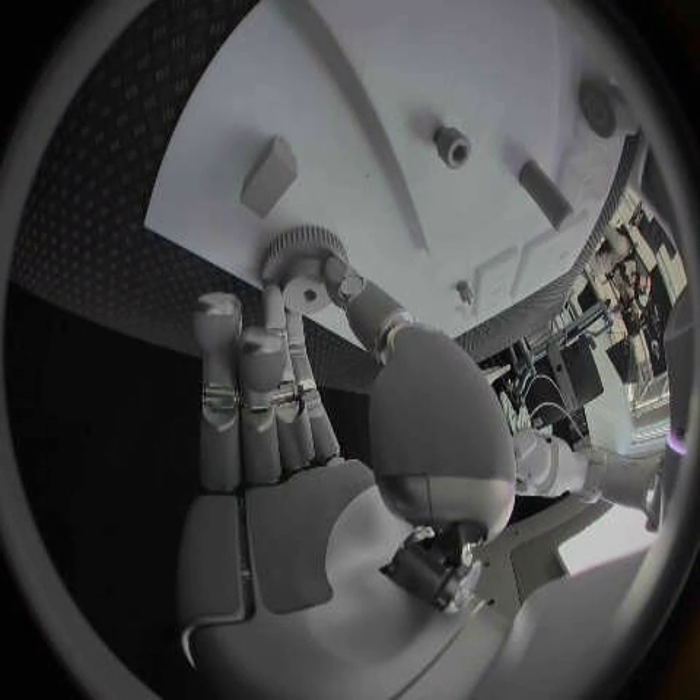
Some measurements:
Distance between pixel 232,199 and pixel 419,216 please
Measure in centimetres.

approximately 10.3 cm

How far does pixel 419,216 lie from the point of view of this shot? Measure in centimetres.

approximately 9.9 cm

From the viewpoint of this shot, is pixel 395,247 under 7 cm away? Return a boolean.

false

